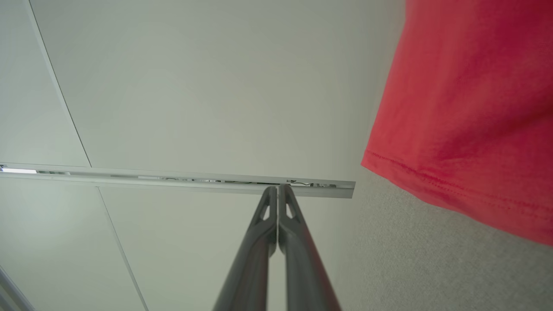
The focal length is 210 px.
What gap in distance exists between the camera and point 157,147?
738mm

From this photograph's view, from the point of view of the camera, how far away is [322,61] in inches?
23.75

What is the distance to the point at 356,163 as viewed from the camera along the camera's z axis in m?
0.741

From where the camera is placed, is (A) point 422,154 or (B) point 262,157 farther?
(B) point 262,157

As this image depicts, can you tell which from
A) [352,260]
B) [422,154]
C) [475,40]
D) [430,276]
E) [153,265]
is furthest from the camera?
[153,265]

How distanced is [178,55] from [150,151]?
0.338 m

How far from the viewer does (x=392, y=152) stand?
191 millimetres

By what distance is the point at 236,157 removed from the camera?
746 millimetres

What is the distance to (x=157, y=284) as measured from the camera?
1048 mm

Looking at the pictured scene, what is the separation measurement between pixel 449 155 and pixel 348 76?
56.2 cm

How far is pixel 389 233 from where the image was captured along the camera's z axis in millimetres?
281

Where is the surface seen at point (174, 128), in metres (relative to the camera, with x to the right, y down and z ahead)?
(-0.337, -0.146, 0.707)

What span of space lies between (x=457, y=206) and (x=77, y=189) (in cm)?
116.1

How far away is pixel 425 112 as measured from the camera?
0.496 feet

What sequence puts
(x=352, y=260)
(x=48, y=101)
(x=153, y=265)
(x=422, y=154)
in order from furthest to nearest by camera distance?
(x=153, y=265) → (x=48, y=101) → (x=352, y=260) → (x=422, y=154)

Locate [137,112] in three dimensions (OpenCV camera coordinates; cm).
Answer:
(-45.0, -19.8, 68.6)

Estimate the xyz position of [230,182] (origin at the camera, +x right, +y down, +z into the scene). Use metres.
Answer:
(-0.173, 0.035, 0.801)

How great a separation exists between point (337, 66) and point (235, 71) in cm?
29.7

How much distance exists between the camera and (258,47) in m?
0.594

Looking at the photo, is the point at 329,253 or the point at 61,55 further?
the point at 329,253

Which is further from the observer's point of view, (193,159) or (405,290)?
(193,159)

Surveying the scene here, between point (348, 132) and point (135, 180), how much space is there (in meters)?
0.787

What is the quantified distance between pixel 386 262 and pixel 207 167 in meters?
0.640
